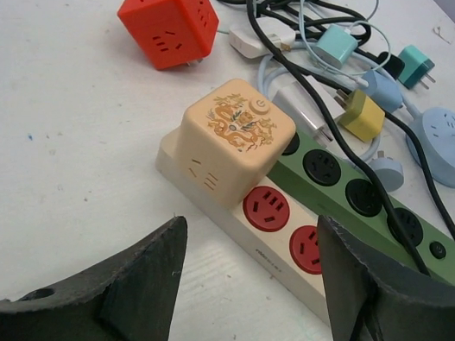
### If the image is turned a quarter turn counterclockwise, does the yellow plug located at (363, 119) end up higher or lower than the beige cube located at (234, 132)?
Higher.

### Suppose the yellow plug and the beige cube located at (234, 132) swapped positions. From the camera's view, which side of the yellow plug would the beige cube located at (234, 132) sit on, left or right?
Right.

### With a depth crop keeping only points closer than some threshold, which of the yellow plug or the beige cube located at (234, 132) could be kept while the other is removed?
The beige cube.

